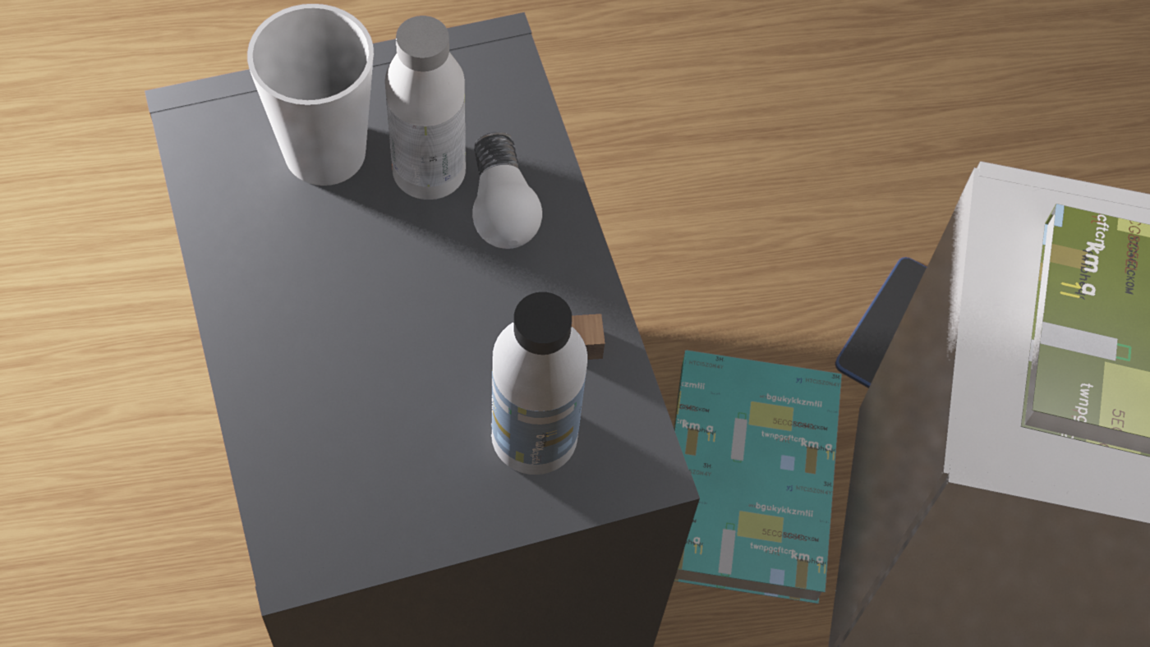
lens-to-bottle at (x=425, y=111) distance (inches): 37.6
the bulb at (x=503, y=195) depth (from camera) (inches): 39.1
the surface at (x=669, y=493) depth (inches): 37.5
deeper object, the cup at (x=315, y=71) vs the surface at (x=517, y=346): cup at (x=315, y=71)
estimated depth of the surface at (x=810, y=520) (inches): 54.9
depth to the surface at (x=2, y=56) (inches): 63.7
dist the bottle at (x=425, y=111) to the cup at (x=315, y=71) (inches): 4.2
